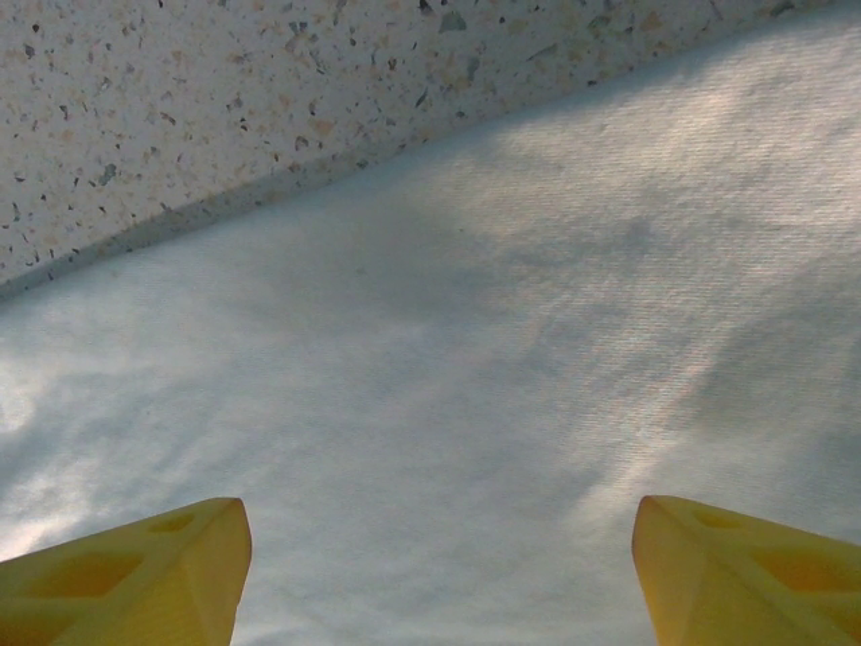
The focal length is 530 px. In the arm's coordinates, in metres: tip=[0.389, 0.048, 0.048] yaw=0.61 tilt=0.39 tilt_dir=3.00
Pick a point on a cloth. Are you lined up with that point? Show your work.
Cloth: at (440, 362)
Spot straight below the gripper: (481, 443)
Error right in the picture ≈ -0.011 m
Error up in the picture ≈ 0.020 m
Picture right, in the arm's axes = (cos(yaw), sin(yaw)) = (cos(0.61), sin(0.61)) = (0.820, 0.573)
Picture up, in the arm's axes = (-sin(yaw), cos(yaw)) = (-0.573, 0.820)
Move = error right * picture right + error up * picture up = -0.011 * (0.820, 0.573) + 0.020 * (-0.573, 0.820) = (-0.020, 0.010) m
Goal = tip + move = (0.389, 0.048) + (-0.020, 0.010) = (0.369, 0.058) m
Distance to move = sqrt((-0.020)^2 + 0.010^2) = 0.022 m
Lined up (within 0.02 m)? 0.022 >= 0.02, so no
